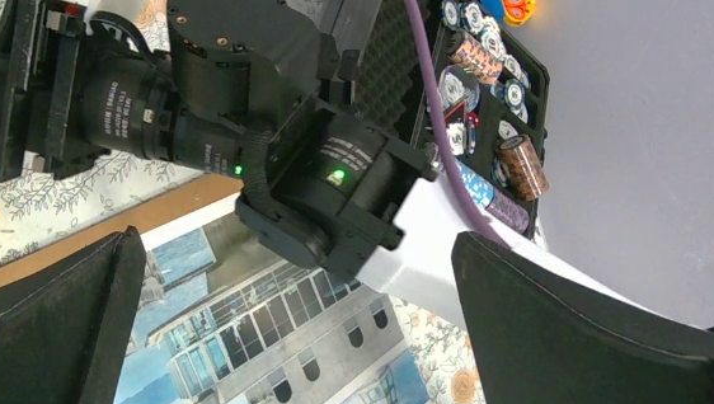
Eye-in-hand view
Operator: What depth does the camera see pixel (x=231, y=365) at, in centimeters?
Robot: 46.3 centimeters
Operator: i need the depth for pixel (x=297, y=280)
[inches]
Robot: 20.4 inches
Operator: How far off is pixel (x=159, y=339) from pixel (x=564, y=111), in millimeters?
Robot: 642 millimeters
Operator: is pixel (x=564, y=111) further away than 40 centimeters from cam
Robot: yes
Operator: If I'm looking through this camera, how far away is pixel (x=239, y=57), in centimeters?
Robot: 23.3 centimeters
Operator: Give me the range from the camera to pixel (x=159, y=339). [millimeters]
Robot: 426 millimeters
